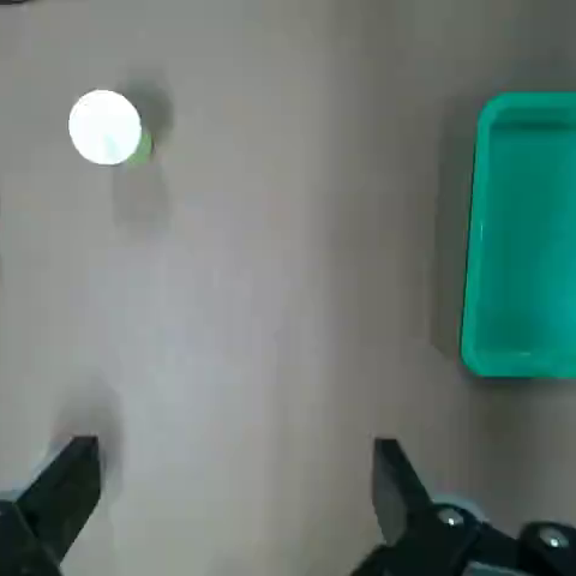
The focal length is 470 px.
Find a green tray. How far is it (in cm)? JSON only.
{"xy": [557, 233], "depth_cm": 54.5}
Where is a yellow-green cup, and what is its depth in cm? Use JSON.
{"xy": [106, 126], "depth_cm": 48.1}
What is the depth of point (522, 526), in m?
0.581
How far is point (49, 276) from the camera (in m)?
0.583
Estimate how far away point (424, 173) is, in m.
0.557
